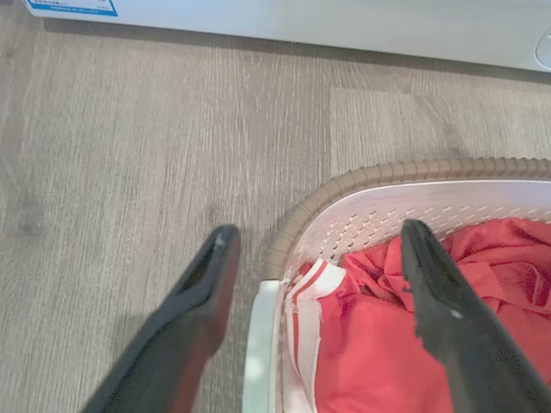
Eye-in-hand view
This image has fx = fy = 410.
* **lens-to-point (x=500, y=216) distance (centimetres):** 26.8
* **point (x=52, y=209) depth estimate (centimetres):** 34.5
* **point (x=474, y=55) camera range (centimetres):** 35.6
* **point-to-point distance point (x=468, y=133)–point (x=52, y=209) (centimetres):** 37.3
